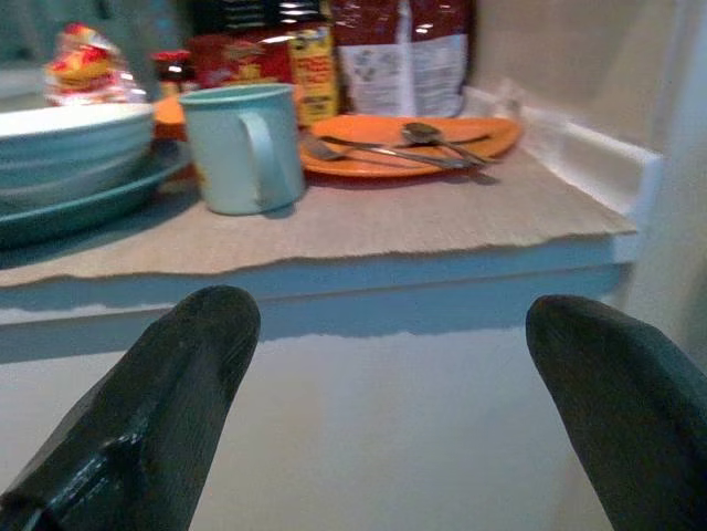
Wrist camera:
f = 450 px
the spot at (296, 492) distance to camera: 0.398 meters.
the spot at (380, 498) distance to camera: 0.412 meters.
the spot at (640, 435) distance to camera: 0.066 meters.
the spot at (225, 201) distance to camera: 0.308 meters.
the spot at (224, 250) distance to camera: 0.266 meters.
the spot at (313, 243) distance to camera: 0.266 meters.
